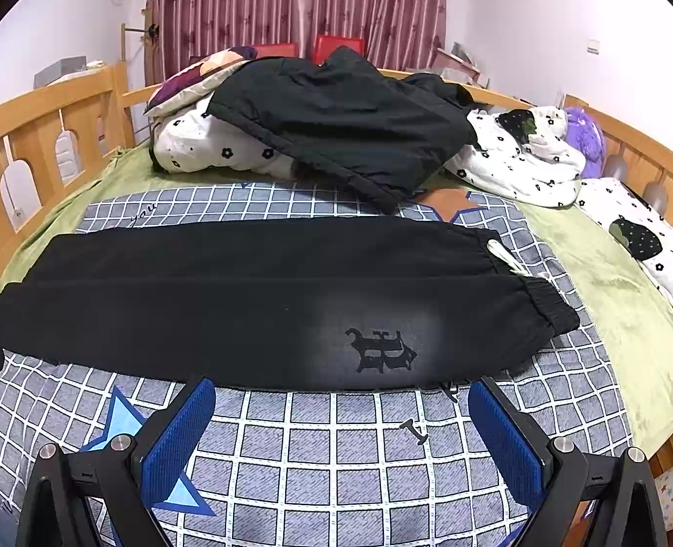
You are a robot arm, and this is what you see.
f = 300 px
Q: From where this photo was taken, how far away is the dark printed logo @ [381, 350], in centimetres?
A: 30.0 cm.
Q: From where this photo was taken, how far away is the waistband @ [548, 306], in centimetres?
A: 31.7 cm.
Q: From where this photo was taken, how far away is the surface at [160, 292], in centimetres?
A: 32.7 cm.
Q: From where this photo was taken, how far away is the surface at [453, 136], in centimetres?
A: 56.3 cm.
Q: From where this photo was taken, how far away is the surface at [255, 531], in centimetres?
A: 16.8 cm.
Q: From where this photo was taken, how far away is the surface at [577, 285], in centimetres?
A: 43.3 cm.
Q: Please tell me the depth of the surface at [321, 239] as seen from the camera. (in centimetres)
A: 46.0 cm.
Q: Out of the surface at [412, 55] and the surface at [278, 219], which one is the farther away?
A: The surface at [412, 55].
